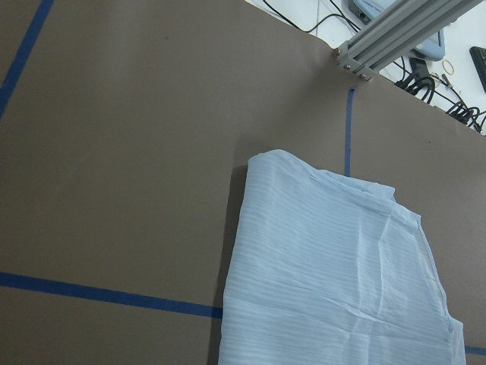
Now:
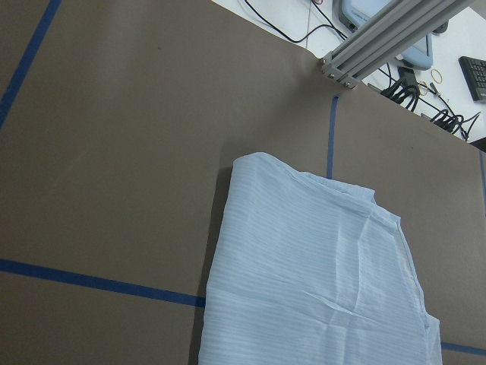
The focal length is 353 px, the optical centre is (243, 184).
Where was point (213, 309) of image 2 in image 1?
[231, 320]
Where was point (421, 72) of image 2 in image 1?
[433, 63]
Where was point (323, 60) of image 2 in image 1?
[338, 50]
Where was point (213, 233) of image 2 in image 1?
[228, 237]
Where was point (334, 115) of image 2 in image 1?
[351, 109]
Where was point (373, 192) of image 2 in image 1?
[393, 189]
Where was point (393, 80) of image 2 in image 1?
[407, 72]
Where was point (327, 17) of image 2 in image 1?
[337, 6]
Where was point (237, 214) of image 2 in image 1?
[253, 217]
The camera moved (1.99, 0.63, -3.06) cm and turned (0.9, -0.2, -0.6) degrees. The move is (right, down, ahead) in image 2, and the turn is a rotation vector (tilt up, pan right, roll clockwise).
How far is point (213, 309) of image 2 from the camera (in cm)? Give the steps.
Match in image 1: (231, 320)
Lens distortion: small
Without the rotation = (231, 320) rotated by (-0.9, 0.2, 0.6) degrees = (231, 326)
Disparity in x = 231 - 213 = 18 px
Pixels from centre = 231 - 243 = -12 px
Depth = (focal length * move right - pixels from centre * move ahead) / disparity = (353 * 1.99 - (-12) * (-3.06)) / 18 = (702.47 - 36.72) / 18 = 665.75 / 18 = 37.0 cm
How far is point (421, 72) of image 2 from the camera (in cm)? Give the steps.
Match in image 1: (433, 63)
Lens distortion: small
Without the rotation = (433, 63) rotated by (-0.9, 0.2, 0.6) degrees = (435, 71)
Disparity in x = 435 - 421 = 14 px
Pixels from centre = 435 - 243 = 192 px
Depth = (focal length * move right - pixels from centre * move ahead) / disparity = (353 * 1.99 - 192 * (-3.06)) / 14 = (702.47 - (-587.52)) / 14 = 1289.99 / 14 = 92.1 cm
